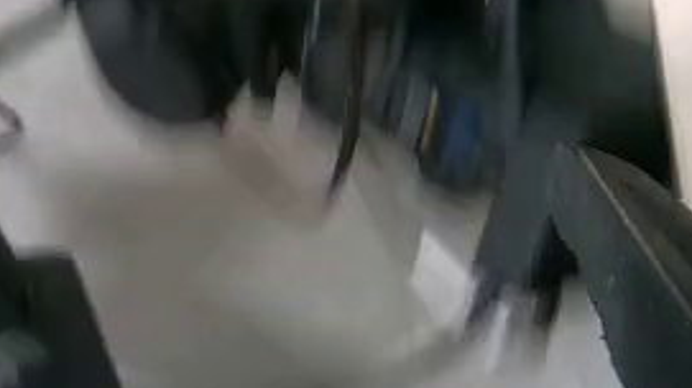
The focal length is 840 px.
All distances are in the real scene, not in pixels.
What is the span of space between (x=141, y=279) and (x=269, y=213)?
0.491 feet

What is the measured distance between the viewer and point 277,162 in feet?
2.754

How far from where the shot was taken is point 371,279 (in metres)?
0.979

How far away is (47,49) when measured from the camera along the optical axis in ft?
2.226

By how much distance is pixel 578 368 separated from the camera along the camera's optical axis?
0.927 meters

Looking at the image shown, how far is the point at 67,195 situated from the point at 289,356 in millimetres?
355

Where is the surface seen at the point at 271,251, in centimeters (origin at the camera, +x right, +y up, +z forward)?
(-8.2, -6.2, 89.7)

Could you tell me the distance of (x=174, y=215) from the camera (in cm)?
82.2

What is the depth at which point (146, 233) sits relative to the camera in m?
0.819

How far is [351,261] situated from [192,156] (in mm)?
238

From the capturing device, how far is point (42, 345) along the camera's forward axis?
537 mm

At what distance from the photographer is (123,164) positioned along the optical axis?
0.768 meters

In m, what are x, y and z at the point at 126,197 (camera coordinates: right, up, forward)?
(-0.214, -0.004, 0.789)

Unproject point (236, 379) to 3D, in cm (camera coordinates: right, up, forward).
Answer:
(-13.0, -21.7, 97.0)

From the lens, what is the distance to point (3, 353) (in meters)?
0.532
